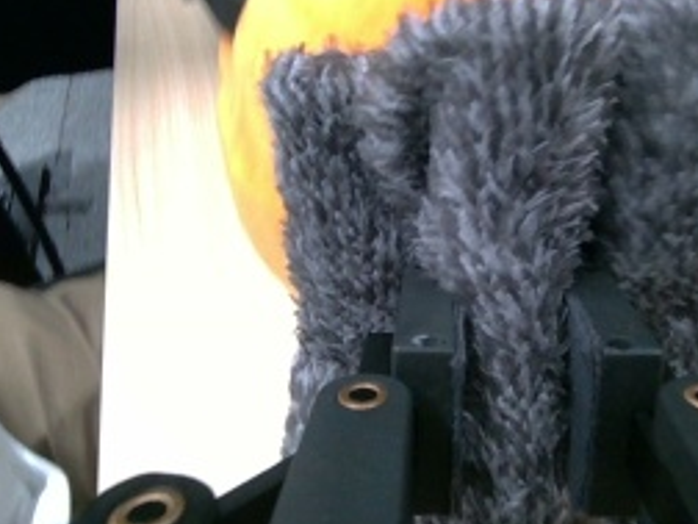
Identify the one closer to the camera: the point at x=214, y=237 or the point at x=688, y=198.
the point at x=688, y=198
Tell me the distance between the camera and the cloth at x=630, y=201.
roughly 83 mm
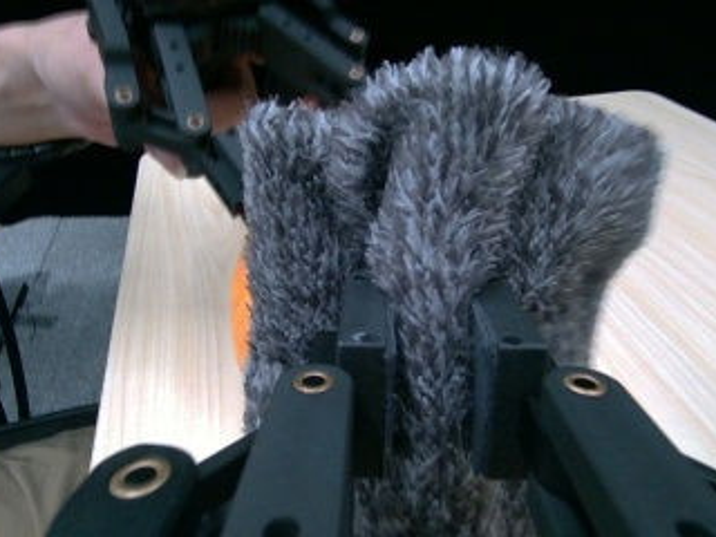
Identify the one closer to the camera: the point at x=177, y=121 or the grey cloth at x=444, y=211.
the grey cloth at x=444, y=211
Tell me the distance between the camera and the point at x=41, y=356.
roughly 1154 mm
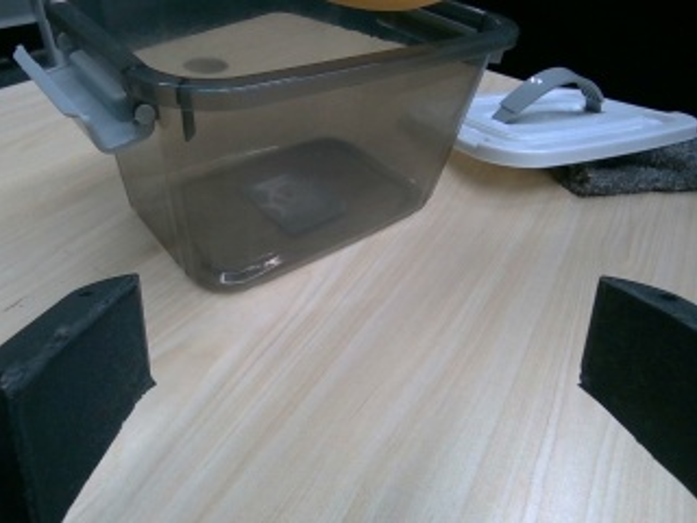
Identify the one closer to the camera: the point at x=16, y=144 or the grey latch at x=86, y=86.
the grey latch at x=86, y=86
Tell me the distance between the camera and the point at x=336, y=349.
roughly 247 mm
